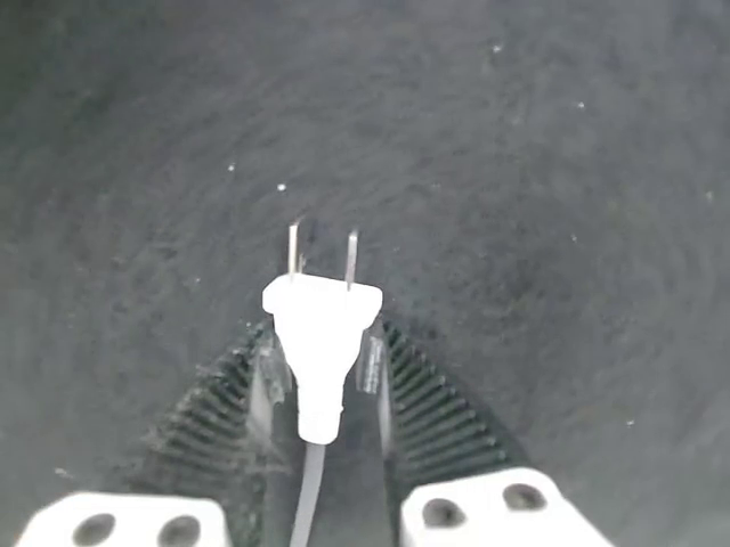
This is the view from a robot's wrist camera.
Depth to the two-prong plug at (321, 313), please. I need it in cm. 11.4
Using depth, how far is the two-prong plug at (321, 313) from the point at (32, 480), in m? 0.081
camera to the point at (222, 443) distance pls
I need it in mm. 89
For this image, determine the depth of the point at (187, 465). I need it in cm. 8.3
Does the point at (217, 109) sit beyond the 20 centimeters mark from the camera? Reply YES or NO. NO
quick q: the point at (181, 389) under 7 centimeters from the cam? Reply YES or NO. NO
